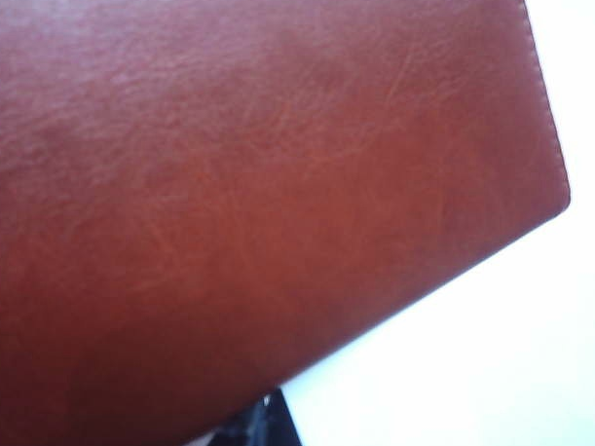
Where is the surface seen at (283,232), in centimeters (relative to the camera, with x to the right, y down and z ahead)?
(-0.3, 0.2, 8.4)

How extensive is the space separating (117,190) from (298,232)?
33 mm

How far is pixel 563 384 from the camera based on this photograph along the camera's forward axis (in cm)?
18.9

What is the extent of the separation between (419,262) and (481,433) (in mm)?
109

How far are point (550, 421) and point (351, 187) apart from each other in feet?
0.538

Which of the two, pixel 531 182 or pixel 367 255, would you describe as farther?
pixel 531 182

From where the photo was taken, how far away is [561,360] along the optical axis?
0.188 m

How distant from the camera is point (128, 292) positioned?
73 millimetres

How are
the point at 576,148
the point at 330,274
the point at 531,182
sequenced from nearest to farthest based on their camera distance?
the point at 330,274 → the point at 531,182 → the point at 576,148

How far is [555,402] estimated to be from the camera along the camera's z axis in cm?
18.7

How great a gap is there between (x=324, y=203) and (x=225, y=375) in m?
0.038

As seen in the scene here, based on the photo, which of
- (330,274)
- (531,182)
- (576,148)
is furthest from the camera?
(576,148)

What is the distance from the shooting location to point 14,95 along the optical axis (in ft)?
0.210

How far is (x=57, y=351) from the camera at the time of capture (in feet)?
0.231

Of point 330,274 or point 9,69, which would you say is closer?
point 9,69

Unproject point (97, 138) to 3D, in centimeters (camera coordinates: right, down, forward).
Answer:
(-3.1, -1.3, 6.9)

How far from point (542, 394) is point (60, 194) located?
195mm

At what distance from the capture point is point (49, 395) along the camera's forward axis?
0.071 m

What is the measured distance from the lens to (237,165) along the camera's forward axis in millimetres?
79

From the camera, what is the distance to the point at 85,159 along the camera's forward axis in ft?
0.226

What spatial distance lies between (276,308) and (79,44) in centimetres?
5.5

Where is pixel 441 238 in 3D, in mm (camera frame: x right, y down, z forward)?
(33, 3, 101)

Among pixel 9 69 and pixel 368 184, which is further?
pixel 368 184
